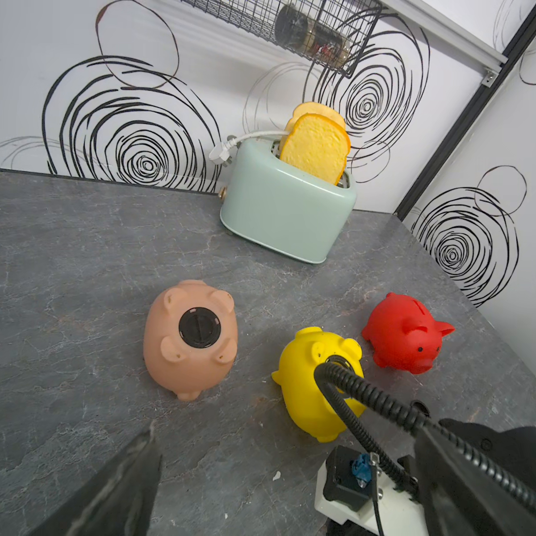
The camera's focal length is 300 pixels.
Question: To stop the pale pink piggy bank located at column 191, row 324 from being pushed sideways into the red piggy bank located at column 403, row 332, which side of the pale pink piggy bank located at column 191, row 324 should a stopper go on, right or left, as the camera sees it?
Answer: right

Question: Would the red piggy bank located at column 403, row 332 sit on the left once the photo is rotated through 180 degrees?
Answer: yes

